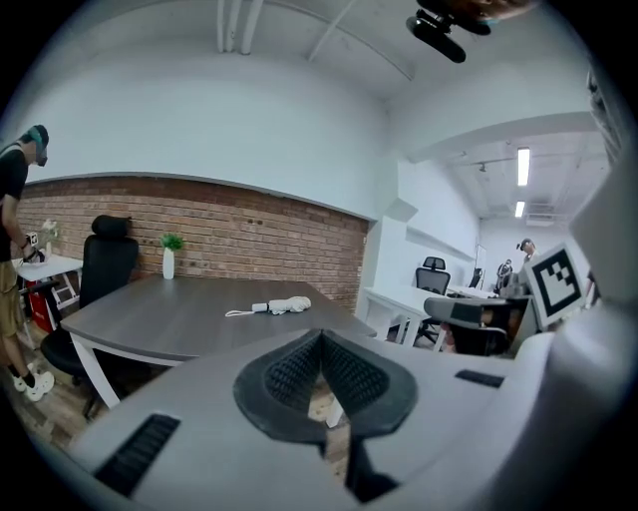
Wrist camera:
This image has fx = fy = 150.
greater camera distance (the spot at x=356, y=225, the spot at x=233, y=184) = The spot at x=356, y=225.
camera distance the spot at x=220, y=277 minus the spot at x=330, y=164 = -17 centimeters.
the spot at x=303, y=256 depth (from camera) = 129 centimeters.
